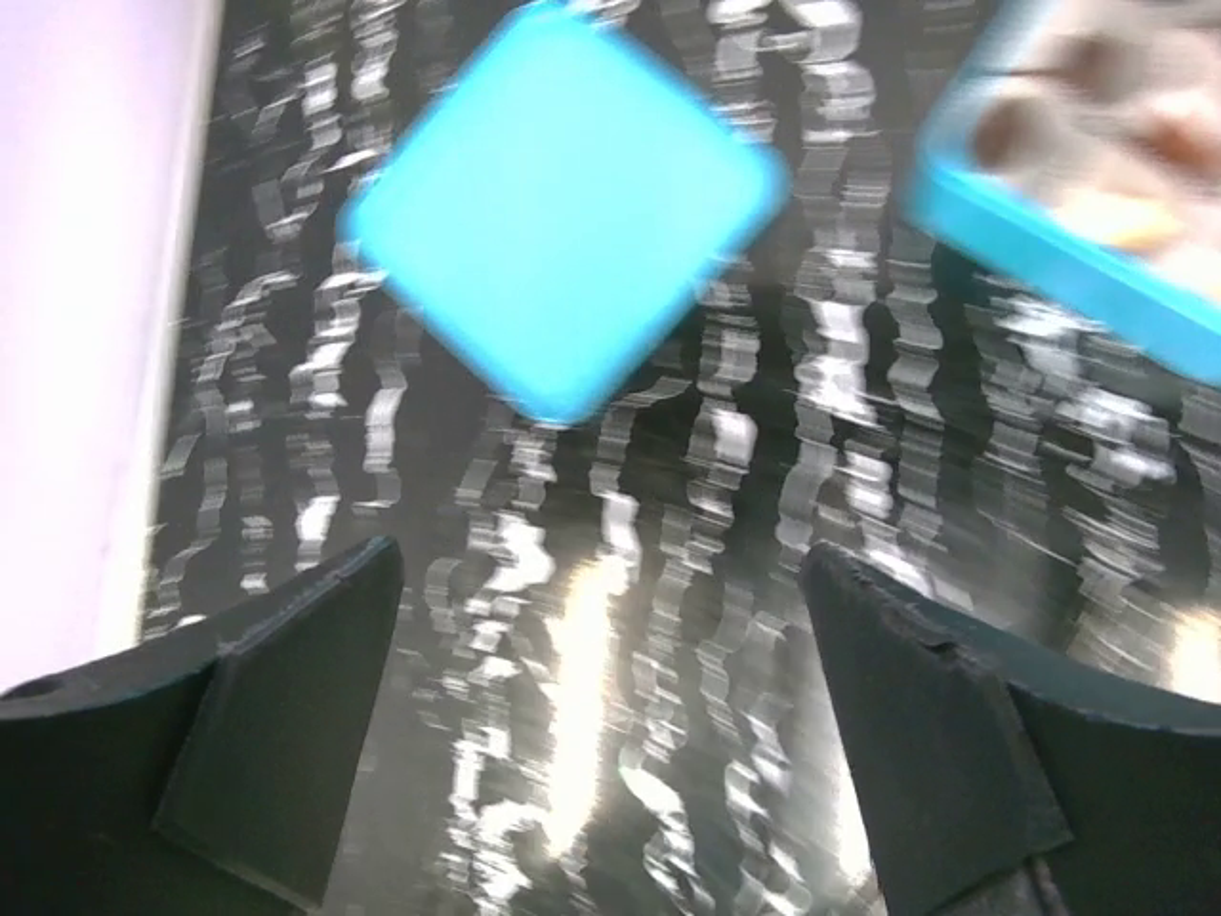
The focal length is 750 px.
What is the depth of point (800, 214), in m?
0.389
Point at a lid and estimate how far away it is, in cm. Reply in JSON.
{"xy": [561, 201], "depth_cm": 41.2}
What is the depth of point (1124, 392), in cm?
35.4
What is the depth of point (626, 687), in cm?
38.6
